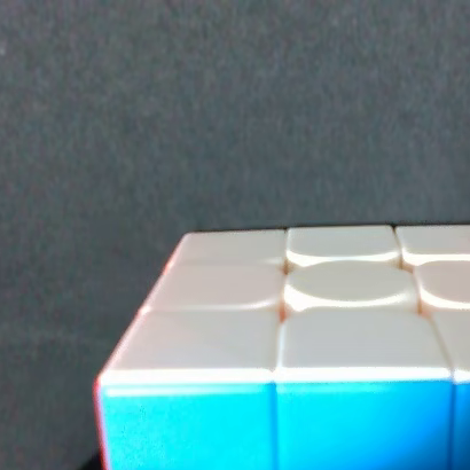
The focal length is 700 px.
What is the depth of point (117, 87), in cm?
12.4
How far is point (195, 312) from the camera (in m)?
0.092
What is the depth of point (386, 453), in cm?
7.8
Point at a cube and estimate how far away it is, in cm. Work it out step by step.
Location: (363, 377)
Endpoints: (277, 417), (448, 414)
Size in pixels = √((448 − 277)² + (417 − 414)²) = 171 px
Physical size ≈ 1.9 cm
Depth = focal length × physical size / size in pixels = 700 × 1.9 / 171 = 7.8 cm
